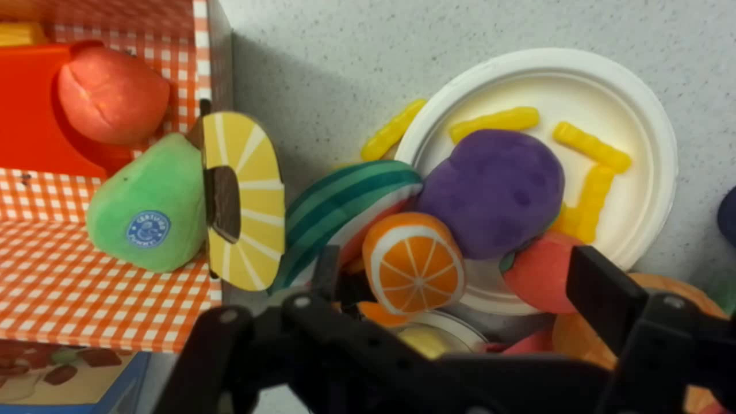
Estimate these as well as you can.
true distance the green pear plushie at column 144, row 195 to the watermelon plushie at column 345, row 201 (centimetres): 10.7
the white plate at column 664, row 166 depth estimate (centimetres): 25.6
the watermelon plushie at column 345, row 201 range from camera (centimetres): 22.2
